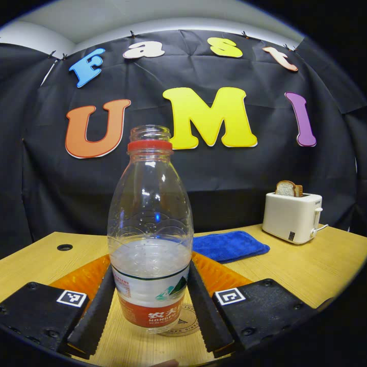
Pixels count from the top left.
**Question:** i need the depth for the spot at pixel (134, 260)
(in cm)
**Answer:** 7.8 cm

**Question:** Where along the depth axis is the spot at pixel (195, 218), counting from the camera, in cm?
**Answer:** 54.2 cm

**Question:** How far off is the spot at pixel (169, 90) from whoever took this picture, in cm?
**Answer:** 53.7 cm

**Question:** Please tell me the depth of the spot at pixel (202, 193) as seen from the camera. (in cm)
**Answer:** 52.8 cm

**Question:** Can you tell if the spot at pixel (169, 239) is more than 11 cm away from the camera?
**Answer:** No

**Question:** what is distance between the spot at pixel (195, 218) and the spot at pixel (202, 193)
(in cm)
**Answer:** 10.0 cm

